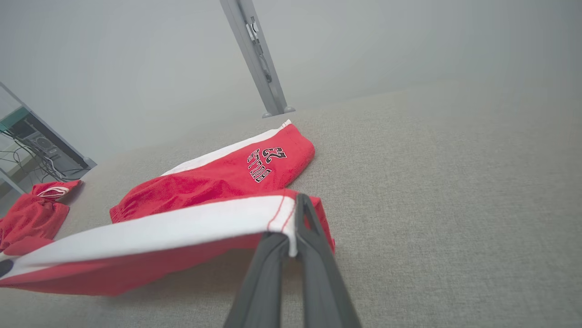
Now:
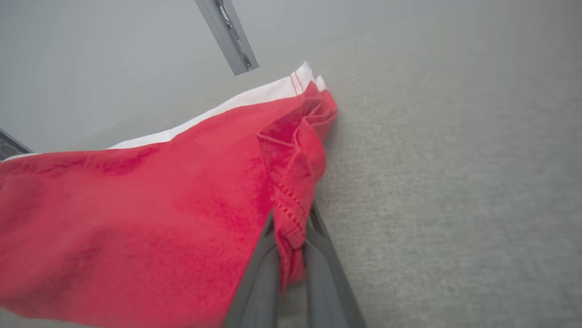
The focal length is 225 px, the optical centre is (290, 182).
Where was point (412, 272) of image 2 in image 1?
[376, 263]
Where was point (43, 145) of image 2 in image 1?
[84, 143]
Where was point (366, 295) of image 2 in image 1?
[356, 272]
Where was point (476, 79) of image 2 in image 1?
[428, 163]
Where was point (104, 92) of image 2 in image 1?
[149, 105]
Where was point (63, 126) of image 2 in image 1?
[106, 130]
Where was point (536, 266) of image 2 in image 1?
[427, 265]
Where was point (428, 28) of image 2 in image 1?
[412, 110]
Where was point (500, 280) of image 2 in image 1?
[411, 269]
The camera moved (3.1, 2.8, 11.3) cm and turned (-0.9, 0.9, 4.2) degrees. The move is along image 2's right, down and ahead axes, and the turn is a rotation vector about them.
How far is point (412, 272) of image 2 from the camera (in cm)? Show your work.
In image 1: (376, 263)
Lens distortion: small
With the camera's turn undone = (376, 263) rotated by (0.9, -0.9, -4.2) degrees = (377, 252)
Parallax in x = 377 - 412 = -35 px
Pixels from centre = 377 - 290 = 87 px
Depth = (focal length * move right - pixels from centre * move ahead) / parallax = (225 * 3.1 - 87 * 11.3) / (-35) = (697.5 - 983.1) / (-35) = -285.6 / (-35) = 8.2 cm
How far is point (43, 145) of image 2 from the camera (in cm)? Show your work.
In image 1: (84, 143)
Lens distortion: too large to triangulate
Estimated depth ~ 86.1 cm
